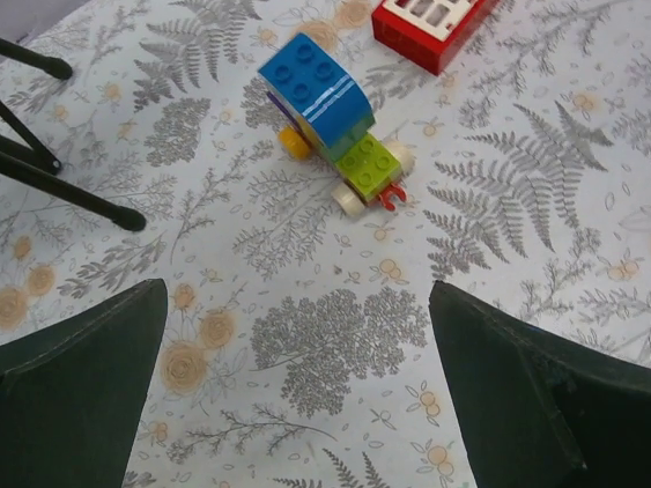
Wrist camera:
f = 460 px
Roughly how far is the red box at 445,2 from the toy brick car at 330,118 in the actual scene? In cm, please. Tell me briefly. approx 17 cm
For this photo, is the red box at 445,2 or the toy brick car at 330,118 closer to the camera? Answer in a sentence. It's the toy brick car.
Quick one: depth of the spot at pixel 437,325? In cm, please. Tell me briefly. Somewhere near 15 cm.
